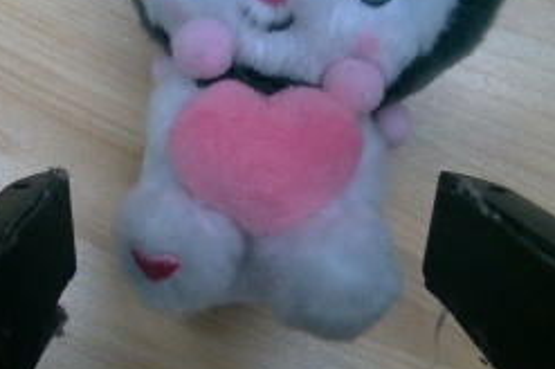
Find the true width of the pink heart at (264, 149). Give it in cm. 2.7cm
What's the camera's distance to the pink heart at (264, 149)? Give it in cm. 7.5cm
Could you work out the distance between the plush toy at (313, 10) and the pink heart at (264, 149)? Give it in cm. 2.3cm
